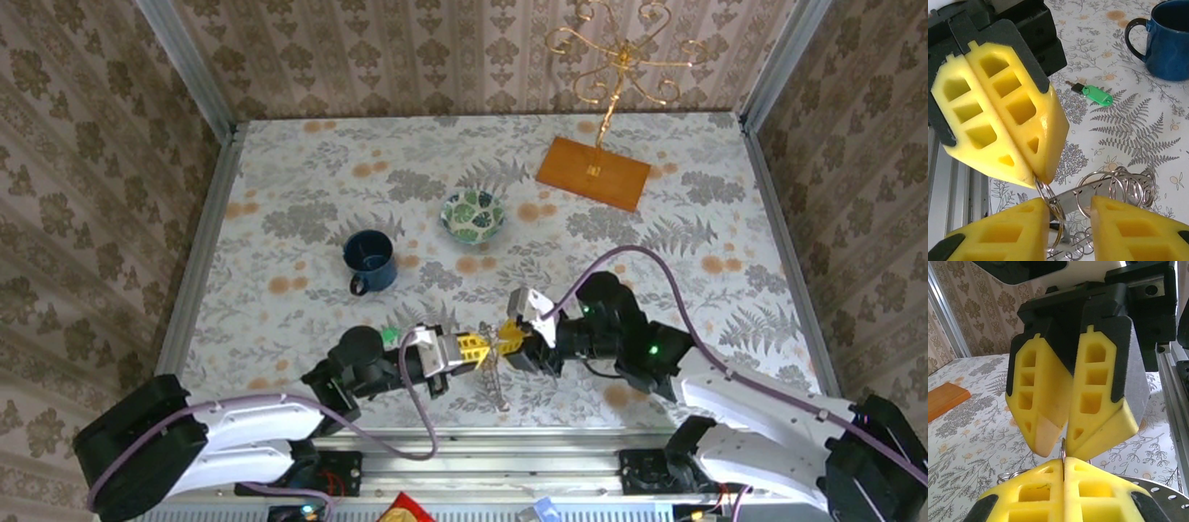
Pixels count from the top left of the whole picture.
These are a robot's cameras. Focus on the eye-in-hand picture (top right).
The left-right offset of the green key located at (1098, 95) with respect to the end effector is 4.6 centimetres to the right.
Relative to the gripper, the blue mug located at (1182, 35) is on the right.
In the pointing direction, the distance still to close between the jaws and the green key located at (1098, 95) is 24.5 centimetres.
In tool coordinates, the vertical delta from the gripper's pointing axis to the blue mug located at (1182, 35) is 4.8 centimetres up.
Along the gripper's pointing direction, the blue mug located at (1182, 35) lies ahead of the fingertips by 22.2 centimetres.
